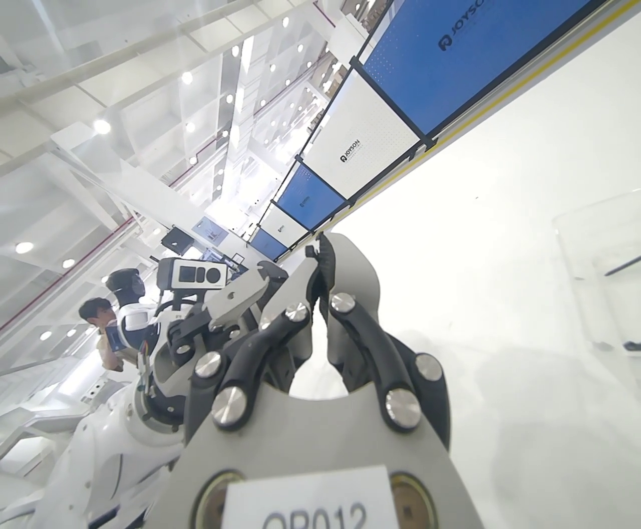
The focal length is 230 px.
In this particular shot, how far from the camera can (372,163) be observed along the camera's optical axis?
238.4 cm

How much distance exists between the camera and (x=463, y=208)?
30.3 cm

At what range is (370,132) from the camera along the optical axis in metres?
2.120

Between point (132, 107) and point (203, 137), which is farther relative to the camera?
point (203, 137)

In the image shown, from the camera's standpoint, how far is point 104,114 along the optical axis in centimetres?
265.8

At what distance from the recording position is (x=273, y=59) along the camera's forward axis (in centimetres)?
459.3

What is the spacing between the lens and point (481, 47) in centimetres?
122.4

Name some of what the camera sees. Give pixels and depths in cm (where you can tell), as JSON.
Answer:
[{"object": "white label", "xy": [310, 495], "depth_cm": 4.4}, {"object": "clear tray", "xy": [567, 248]}]

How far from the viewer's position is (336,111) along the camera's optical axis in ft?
6.798

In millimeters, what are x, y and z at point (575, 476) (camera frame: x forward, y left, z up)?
(103, -113, -107)

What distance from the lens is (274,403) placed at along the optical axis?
5.9cm

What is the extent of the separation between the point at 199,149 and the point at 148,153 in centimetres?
101.9

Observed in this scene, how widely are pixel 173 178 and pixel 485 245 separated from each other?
5465mm

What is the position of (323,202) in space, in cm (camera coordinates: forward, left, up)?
(317.1, 18.9, 64.8)

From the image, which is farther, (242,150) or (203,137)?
(242,150)

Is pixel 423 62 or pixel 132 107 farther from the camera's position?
pixel 132 107

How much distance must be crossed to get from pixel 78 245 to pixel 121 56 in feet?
9.632

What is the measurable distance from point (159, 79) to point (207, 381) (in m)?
4.267
